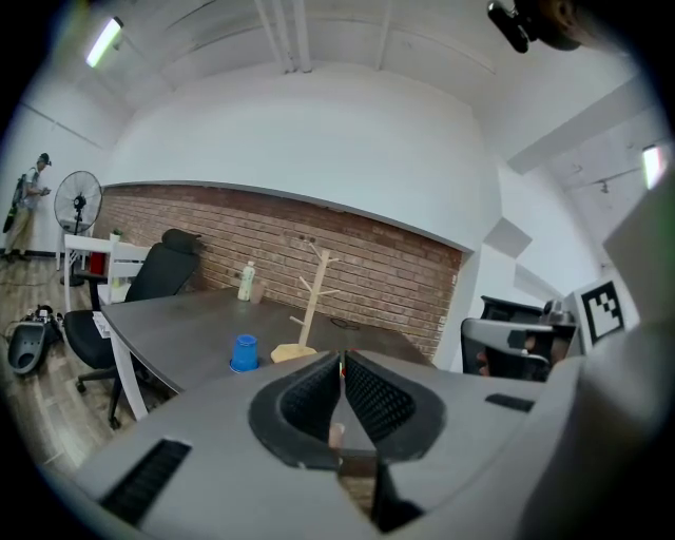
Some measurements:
- How far into the scene is the spot at pixel [272, 204], counting from the camera? In millimetres, please. Number only.
= 1006
- Camera-to-spot at pixel [455, 167] range? In millimetres, please. Number only.
= 890
- How far from the spot at pixel [373, 225] is the spot at pixel [455, 167]? In millimetres, please. Number only.
= 778
- Camera-to-spot at pixel [398, 303] range? In millimetres, please. Number only.
= 1013
